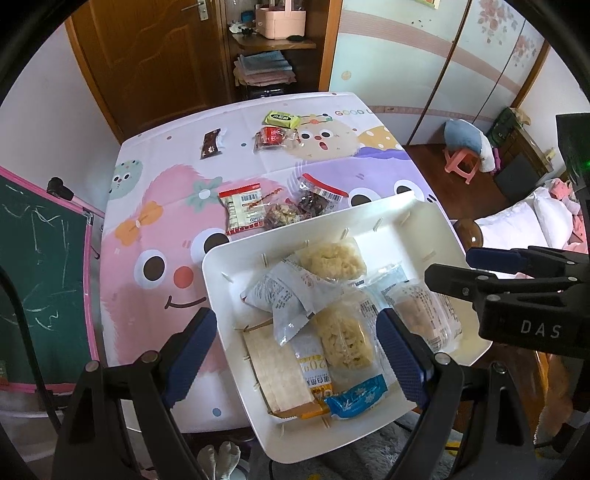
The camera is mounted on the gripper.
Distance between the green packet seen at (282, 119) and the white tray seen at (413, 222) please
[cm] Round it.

34 cm

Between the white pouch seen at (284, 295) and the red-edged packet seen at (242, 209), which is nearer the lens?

the white pouch

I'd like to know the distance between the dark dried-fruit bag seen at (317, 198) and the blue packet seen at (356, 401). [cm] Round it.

29 cm

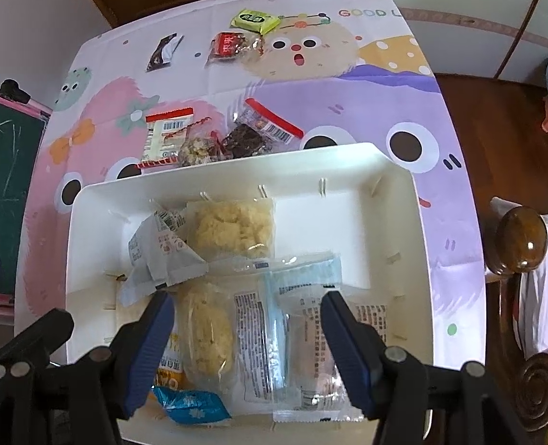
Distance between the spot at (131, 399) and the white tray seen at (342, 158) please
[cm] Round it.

23 cm

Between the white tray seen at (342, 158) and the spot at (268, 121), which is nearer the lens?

the white tray seen at (342, 158)

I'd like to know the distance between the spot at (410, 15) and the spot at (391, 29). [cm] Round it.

70 cm

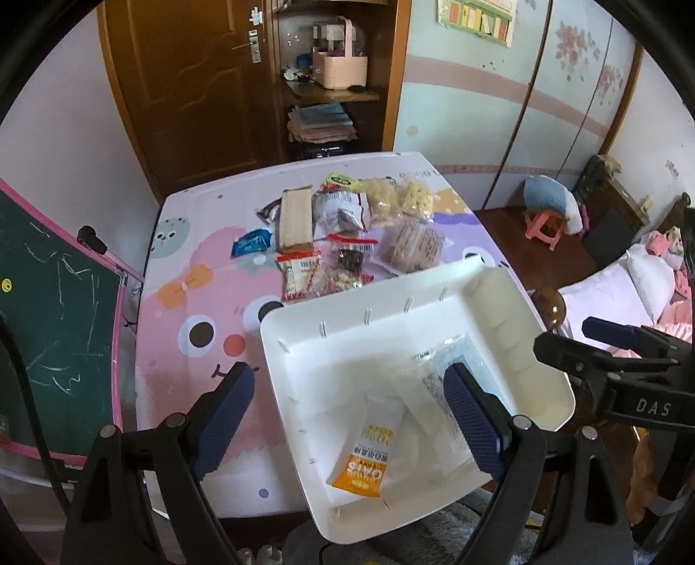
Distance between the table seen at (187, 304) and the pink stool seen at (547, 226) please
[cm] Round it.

198 cm

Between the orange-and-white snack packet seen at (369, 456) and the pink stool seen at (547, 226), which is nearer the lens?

the orange-and-white snack packet

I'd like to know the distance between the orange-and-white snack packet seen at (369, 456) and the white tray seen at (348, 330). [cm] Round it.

17 cm

